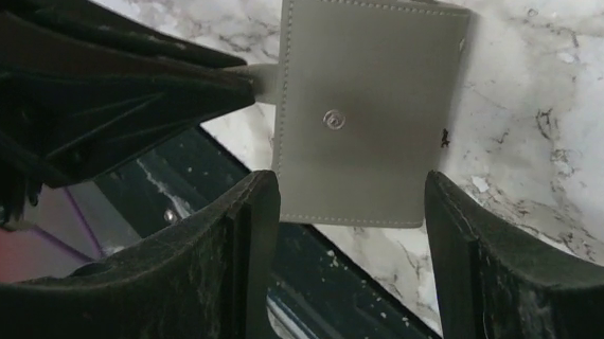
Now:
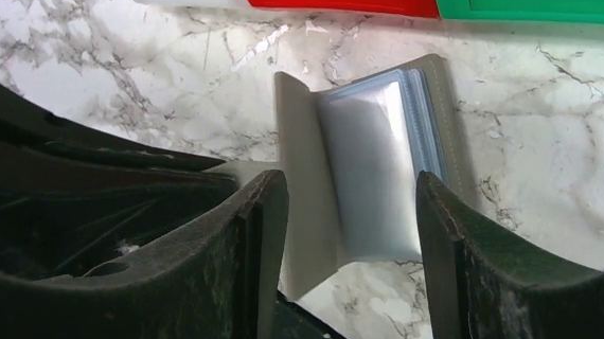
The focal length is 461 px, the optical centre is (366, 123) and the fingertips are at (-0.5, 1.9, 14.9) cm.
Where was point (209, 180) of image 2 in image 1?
[224, 79]
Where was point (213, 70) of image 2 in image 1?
out of view
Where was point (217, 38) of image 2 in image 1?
out of view
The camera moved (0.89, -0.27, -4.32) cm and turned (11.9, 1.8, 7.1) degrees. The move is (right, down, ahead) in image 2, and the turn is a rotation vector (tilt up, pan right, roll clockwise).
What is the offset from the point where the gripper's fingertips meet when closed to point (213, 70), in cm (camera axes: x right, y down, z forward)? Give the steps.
In image 1: out of view, so can't triangulate
Estimated depth ≈ 33.8 cm
Right of the camera = (x - centre x) × depth / focal length = (213 - 366) × 33.8 / 461 = -11.2 cm
Down from the camera = (y - centre y) × depth / focal length = (70 - 123) × 33.8 / 461 = -3.9 cm
From the fingertips = (right, down, depth) - fingertips = (-11.2, -3.9, 33.8) - (-0.5, 1.9, 14.9) = (-10.7, -5.8, 18.9) cm
If I closed now, would that point be between the fingertips? no
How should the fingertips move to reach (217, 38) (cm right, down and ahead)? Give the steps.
In image 1: out of view, so can't triangulate
Estimated depth ≈ 33.6 cm
Right of the camera = (x - centre x) × depth / focal length = (217 - 366) × 33.6 / 461 = -10.9 cm
Down from the camera = (y - centre y) × depth / focal length = (38 - 123) × 33.6 / 461 = -6.2 cm
From the fingertips = (right, down, depth) - fingertips = (-10.9, -6.2, 33.6) - (-0.5, 1.9, 14.9) = (-10.4, -8.1, 18.7) cm
If I closed now, would that point be between the fingertips? no
